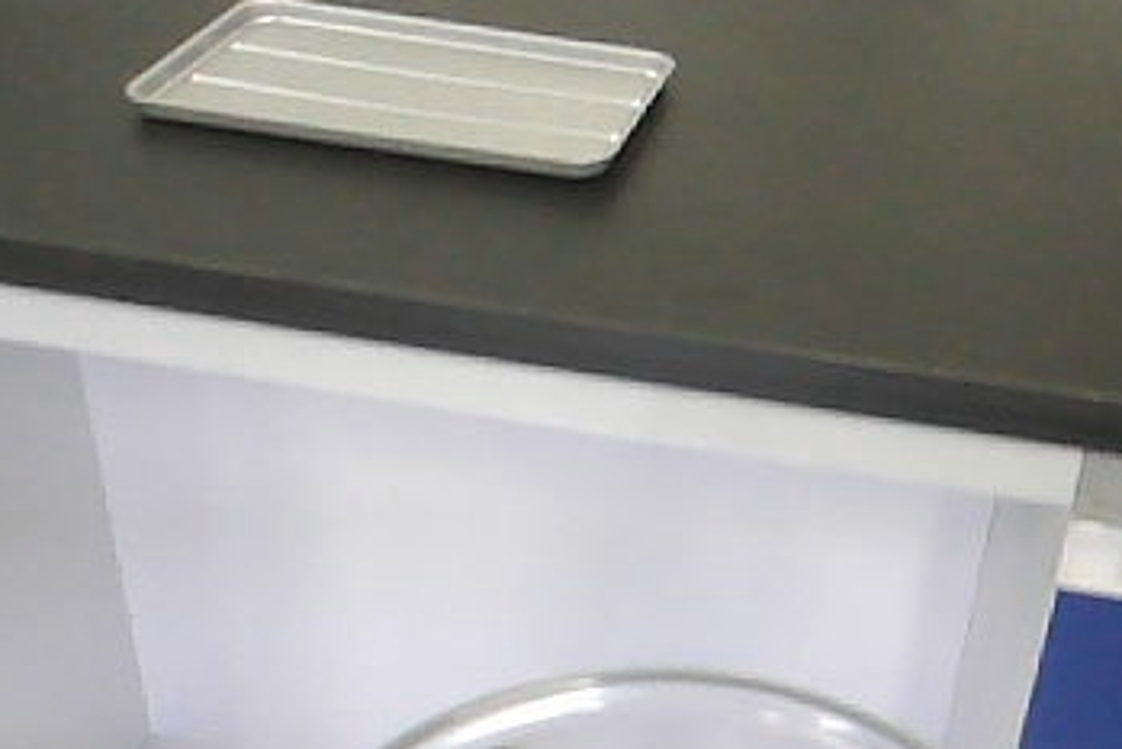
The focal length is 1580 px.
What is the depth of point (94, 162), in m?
0.713
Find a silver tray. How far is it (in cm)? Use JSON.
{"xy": [294, 72], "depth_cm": 79.7}
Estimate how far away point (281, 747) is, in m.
1.375
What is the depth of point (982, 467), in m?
0.628
